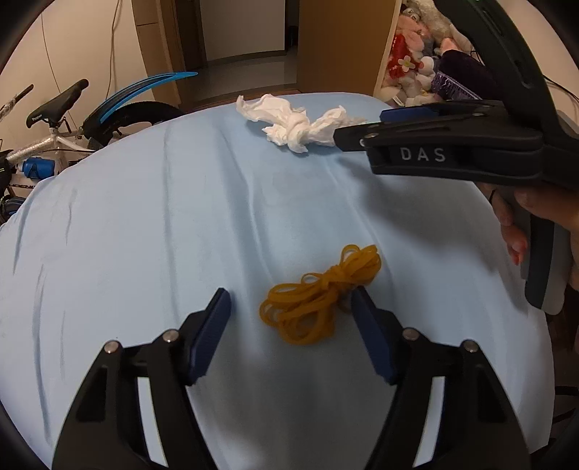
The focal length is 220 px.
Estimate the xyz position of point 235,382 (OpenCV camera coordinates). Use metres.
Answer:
(-0.030, 0.078, 0.098)

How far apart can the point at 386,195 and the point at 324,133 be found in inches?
2.77

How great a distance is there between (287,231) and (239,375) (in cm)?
9.4

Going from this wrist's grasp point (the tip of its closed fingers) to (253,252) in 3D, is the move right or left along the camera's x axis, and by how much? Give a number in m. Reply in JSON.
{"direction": "left", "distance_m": 0.023}

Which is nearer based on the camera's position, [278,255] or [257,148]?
[278,255]

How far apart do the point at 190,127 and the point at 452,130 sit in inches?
9.77

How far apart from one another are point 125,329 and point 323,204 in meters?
0.16

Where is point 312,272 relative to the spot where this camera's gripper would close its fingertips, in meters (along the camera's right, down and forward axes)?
(0.013, -0.013, 0.001)

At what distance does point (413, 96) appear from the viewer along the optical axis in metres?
0.48

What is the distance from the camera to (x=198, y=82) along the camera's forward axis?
4.935ft

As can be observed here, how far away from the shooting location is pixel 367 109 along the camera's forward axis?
0.25m

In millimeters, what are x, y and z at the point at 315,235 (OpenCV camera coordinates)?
(15, 0, 144)

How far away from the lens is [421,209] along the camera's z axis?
0.16 metres

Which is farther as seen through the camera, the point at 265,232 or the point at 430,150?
the point at 265,232

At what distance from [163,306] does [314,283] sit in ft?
0.31

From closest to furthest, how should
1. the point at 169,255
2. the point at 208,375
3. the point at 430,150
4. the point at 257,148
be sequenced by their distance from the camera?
the point at 430,150 < the point at 208,375 < the point at 169,255 < the point at 257,148

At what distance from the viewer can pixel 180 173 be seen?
0.17 m

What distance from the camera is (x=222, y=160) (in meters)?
0.18

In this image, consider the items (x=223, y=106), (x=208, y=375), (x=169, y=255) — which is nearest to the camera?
(x=208, y=375)

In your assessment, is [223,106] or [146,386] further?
[223,106]

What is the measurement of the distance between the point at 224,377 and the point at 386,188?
0.18 m

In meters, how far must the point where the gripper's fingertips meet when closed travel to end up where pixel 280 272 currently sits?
0.01

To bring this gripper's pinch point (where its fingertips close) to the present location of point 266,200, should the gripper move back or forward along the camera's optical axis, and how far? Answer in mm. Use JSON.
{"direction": "forward", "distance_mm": 27}

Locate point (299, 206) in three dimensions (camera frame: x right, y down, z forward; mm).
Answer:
(6, -21, 156)

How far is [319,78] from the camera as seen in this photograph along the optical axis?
102.2cm

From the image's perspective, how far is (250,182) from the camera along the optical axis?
16.7 cm

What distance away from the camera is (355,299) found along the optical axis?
108 mm
